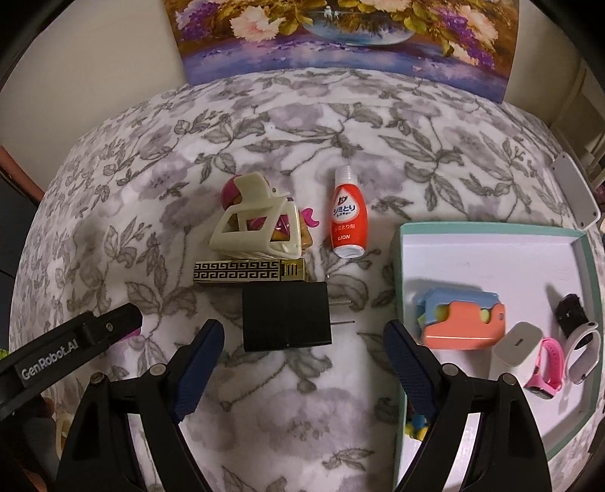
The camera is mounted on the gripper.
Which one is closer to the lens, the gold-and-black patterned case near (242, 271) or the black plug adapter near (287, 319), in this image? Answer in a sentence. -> Between the gold-and-black patterned case near (242, 271) and the black plug adapter near (287, 319), the one closer to the camera is the black plug adapter.
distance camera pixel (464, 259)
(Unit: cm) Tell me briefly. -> The range from the camera to pixel (464, 259) is 15.1 centimeters.
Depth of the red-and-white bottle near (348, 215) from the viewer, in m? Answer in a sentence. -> From the lens, the red-and-white bottle near (348, 215) is about 0.155 meters away.
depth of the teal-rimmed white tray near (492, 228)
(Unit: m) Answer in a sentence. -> Relative to the camera, the teal-rimmed white tray near (492, 228) sits at a depth of 0.134 meters.
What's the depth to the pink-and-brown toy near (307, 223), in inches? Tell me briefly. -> The depth of the pink-and-brown toy near (307, 223) is 6.5 inches.
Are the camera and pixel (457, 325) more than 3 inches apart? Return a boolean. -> True
